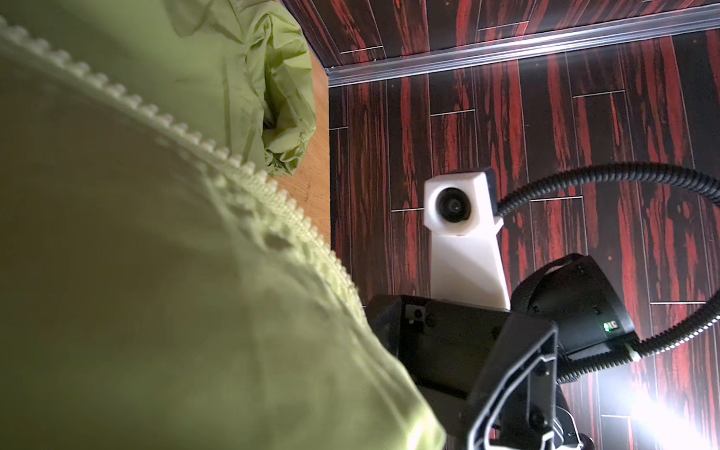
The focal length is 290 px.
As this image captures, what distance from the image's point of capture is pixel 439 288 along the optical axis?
0.612ft

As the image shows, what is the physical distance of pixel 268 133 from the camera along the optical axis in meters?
0.443

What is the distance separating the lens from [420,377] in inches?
6.85

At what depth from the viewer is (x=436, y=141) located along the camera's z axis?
74.1cm

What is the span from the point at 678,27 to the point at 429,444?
99.9 cm

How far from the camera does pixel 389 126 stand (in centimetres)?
78.3

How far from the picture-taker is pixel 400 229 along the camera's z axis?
2.435ft

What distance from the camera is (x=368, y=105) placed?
807 millimetres

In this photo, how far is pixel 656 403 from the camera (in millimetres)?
549

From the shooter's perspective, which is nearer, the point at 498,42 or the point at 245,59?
the point at 245,59

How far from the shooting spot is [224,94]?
36.0cm

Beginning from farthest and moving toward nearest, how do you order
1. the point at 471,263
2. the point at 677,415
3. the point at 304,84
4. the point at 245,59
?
the point at 677,415 → the point at 304,84 → the point at 245,59 → the point at 471,263

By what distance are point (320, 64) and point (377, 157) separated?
26.5 centimetres

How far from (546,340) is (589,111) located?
75.5 centimetres

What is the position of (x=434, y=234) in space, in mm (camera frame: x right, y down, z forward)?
(47, 6, 175)

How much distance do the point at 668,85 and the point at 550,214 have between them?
37.5cm

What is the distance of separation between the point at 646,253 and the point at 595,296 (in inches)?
24.11

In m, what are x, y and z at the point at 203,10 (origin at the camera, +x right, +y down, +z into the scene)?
(-0.160, -0.209, 0.334)

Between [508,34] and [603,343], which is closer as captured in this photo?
[603,343]

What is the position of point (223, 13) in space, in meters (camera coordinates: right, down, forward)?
(-0.148, -0.217, 0.350)

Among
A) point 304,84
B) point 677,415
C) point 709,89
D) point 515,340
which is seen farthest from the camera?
point 709,89

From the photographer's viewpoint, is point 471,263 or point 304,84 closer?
point 471,263

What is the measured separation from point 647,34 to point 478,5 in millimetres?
412
